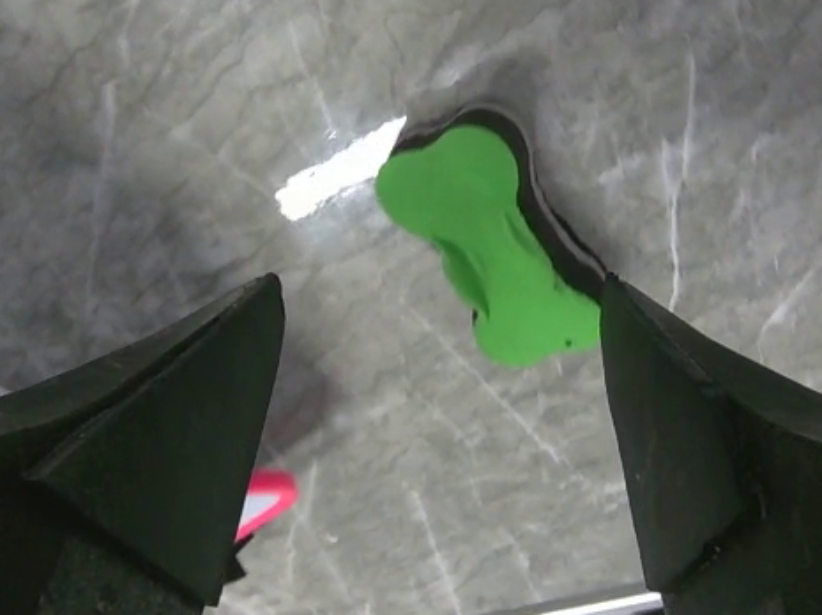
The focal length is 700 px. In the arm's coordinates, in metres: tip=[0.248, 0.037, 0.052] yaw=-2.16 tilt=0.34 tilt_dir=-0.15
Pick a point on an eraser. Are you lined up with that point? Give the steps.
Eraser: at (485, 248)
Spot straight below the gripper: (459, 226)
Offset right in the picture ~ 0.007 m
Offset up in the picture ~ -0.006 m
Picture right, in the arm's axes = (cos(yaw), sin(yaw)) = (cos(-2.16), sin(-2.16)) = (-0.556, -0.831)
Picture up, in the arm's axes = (-sin(yaw), cos(yaw)) = (0.831, -0.556)
Move = offset right * picture right + offset up * picture up = 0.007 * (-0.556, -0.831) + (-0.006) * (0.831, -0.556) = (-0.009, -0.002) m
Target = tip + move = (0.248, 0.037) + (-0.009, -0.002) = (0.239, 0.035) m
Length of the move = sqrt((-0.009)**2 + (-0.002)**2) = 0.009 m
Lined up (within 0.02 m)? 0.009 < 0.02, so yes
